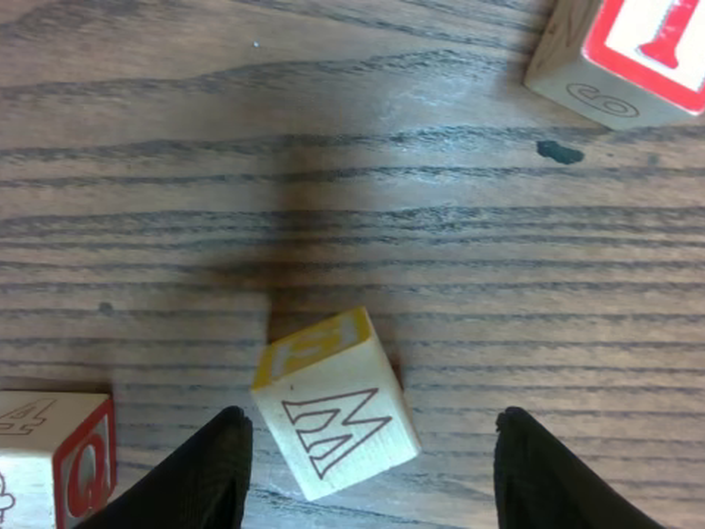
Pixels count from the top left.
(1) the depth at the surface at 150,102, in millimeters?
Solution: 120 mm
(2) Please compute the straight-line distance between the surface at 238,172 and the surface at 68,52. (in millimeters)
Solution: 49 mm
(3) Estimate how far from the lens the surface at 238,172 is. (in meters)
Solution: 0.124 m
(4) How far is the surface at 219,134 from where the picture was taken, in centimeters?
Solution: 12.2 cm
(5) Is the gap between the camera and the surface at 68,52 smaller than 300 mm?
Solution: yes
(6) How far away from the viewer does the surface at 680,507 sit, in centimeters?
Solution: 14.6 cm
